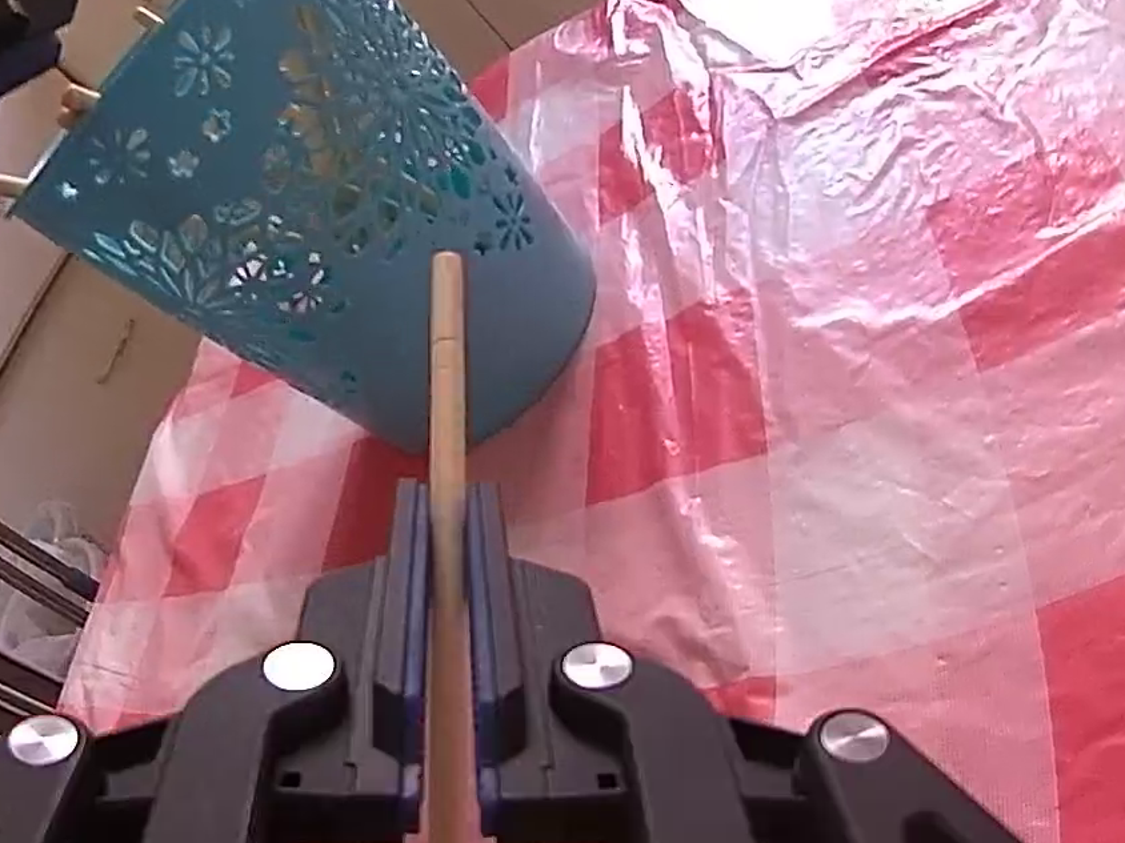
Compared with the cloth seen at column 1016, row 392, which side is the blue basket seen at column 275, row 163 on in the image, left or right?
left

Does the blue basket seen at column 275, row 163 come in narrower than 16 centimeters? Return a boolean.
true

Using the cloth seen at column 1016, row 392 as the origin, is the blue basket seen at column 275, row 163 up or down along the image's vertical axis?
up

